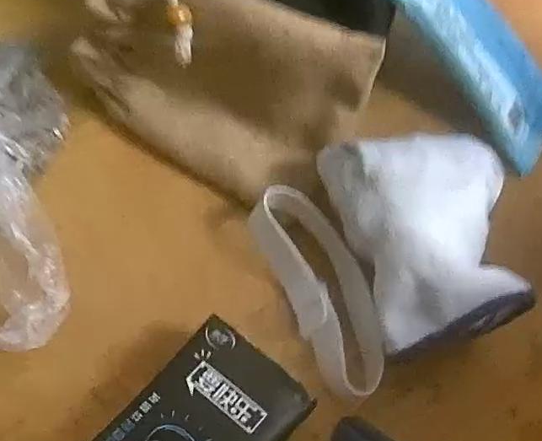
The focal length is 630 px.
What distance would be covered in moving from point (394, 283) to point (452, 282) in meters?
0.021

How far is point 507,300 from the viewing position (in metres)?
0.215

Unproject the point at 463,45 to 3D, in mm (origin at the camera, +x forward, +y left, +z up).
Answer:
(282, -93, 83)

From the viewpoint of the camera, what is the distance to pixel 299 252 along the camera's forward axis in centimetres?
24.0

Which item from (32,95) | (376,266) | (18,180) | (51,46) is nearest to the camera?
(376,266)

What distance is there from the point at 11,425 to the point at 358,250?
146 millimetres

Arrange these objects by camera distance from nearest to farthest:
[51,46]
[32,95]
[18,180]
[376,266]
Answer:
[376,266] < [18,180] < [32,95] < [51,46]

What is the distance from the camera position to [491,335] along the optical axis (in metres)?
0.251

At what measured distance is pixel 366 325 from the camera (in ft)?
0.761

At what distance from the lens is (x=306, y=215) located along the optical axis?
24.9cm

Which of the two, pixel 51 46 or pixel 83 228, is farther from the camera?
pixel 51 46

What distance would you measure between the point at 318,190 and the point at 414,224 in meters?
0.052

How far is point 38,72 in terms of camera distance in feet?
0.935

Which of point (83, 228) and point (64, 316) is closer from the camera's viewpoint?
point (64, 316)

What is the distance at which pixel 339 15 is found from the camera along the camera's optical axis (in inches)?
9.64

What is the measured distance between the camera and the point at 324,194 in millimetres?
259

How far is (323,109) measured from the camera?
25.0 centimetres

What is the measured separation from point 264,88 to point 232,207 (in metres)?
0.052

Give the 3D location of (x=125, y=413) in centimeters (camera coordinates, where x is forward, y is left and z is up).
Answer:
(19.4, 4.7, -6.3)

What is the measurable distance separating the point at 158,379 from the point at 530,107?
23.2 centimetres

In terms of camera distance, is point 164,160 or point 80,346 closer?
point 80,346

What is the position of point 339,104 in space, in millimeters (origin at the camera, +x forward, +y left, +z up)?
(247, -28, 46)

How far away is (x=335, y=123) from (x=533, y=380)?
135mm
